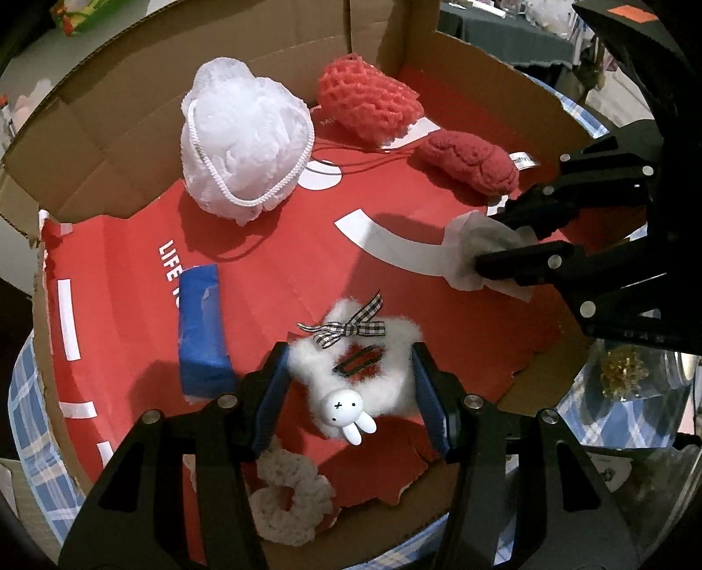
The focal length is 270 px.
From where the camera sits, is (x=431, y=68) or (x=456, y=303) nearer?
(x=456, y=303)

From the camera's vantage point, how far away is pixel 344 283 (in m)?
0.143

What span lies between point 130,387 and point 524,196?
0.244 metres

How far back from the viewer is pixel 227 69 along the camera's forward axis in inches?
3.78

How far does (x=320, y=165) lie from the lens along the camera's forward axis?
7.02 inches

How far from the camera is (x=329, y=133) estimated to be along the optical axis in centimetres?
19.1

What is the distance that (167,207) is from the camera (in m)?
0.170

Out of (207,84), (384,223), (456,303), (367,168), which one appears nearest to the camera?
(207,84)

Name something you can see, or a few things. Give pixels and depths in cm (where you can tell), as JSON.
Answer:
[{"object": "red cardboard box", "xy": [272, 263], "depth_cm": 14.8}, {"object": "white mesh bath pouf", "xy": [245, 137]}, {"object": "blue pack", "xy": [204, 333], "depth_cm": 12.1}, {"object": "white fluffy scrunchie", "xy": [354, 380], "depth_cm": 10.4}, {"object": "glass jar", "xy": [635, 394]}, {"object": "cream crocheted scrunchie", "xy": [289, 500], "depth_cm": 8.4}]

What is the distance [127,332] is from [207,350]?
0.063 meters

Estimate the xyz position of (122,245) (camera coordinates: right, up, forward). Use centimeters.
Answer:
(-16.9, 2.6, 14.9)

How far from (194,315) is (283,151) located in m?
0.092

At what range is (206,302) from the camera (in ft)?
0.420

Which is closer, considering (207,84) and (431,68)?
(207,84)

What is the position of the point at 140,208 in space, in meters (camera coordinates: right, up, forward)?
(-0.172, 0.059, 0.169)

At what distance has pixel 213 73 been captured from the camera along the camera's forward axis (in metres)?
0.091

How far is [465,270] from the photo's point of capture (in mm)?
138

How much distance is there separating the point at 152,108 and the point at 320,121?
0.134 metres
